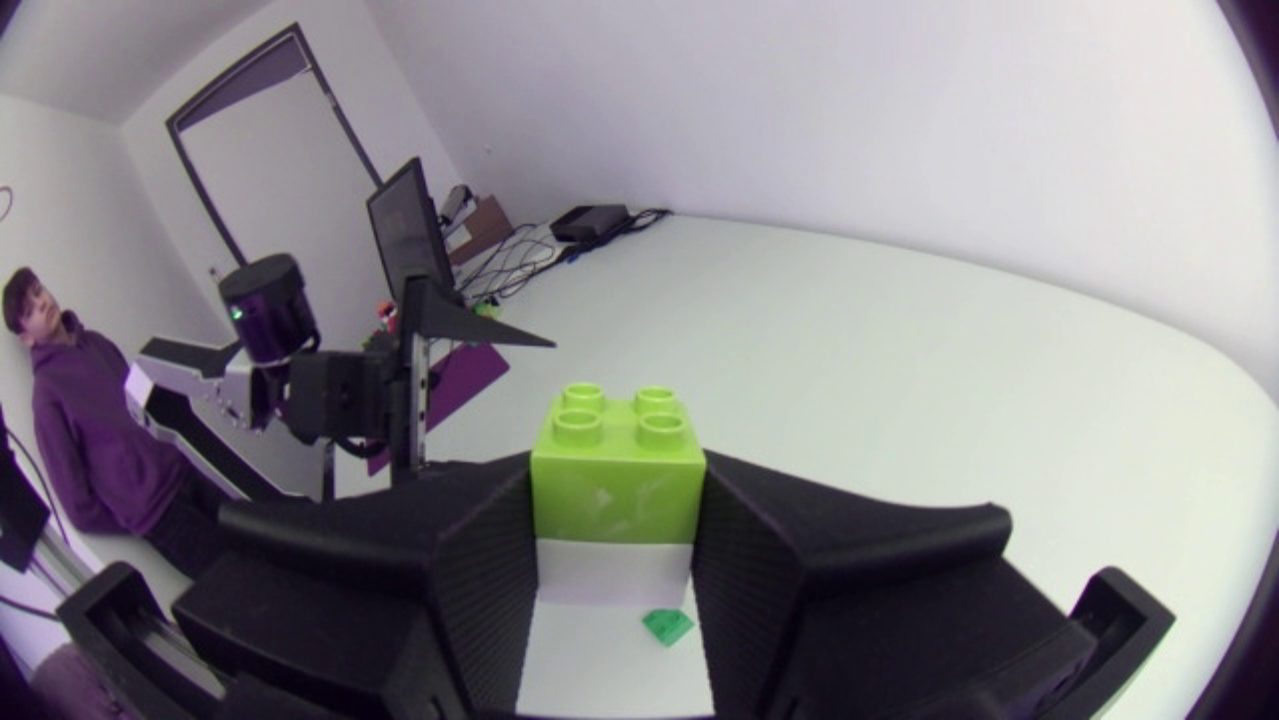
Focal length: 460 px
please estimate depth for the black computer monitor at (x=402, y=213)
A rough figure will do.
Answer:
41 inches
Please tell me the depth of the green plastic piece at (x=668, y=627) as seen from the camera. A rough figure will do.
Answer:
13 inches
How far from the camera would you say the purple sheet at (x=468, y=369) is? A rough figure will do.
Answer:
35 inches
